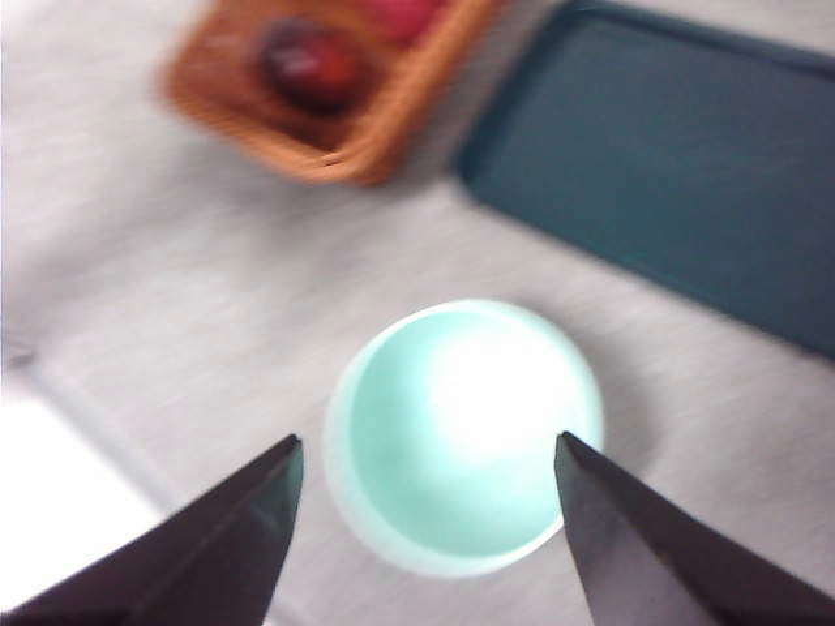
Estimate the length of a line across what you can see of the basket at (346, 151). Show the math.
Actual size: about 18.7 cm
Edges: (162, 93), (441, 93)
Apparent size = 441 - 162 = 279 px
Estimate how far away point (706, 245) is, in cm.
30.5
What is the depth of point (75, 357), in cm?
41.9
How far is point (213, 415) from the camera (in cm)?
36.6
